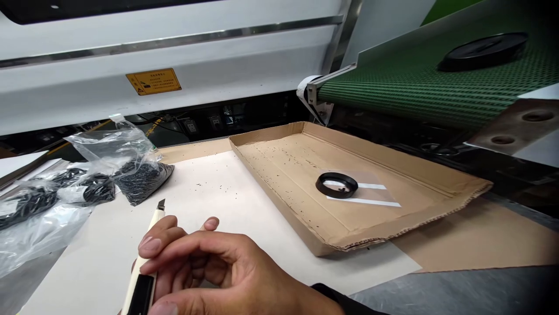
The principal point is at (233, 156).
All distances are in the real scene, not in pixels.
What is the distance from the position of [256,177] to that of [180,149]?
1.232 feet

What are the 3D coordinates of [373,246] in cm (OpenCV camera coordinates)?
(21.5, 18.5, 21.2)

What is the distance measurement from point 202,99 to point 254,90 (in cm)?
20.2

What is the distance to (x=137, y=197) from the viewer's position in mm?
351

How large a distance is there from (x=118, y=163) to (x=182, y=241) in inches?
16.62

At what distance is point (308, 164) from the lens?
39.7 cm

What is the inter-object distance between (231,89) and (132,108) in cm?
38.0

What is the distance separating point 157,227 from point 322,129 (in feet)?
1.80

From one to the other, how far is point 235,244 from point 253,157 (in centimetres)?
34.8

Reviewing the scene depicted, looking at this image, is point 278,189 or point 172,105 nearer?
point 278,189

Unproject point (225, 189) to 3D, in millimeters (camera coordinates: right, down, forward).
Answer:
(-23, 114, 353)

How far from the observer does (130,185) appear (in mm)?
346

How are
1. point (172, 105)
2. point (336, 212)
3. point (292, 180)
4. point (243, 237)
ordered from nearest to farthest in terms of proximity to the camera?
1. point (243, 237)
2. point (336, 212)
3. point (292, 180)
4. point (172, 105)

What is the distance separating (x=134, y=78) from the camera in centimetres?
43.3

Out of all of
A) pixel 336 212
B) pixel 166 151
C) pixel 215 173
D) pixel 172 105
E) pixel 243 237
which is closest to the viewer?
pixel 243 237

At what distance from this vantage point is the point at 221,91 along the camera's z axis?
0.51 m

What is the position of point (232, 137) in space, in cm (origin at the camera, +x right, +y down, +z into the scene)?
(-0.5, -8.5, 47.9)

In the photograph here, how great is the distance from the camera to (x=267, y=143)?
20.46 inches

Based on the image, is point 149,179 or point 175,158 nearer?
point 149,179

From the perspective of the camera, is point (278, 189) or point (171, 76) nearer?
point (278, 189)

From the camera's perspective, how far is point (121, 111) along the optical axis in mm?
502

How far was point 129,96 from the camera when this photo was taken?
0.47 metres

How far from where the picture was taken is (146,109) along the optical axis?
514 mm
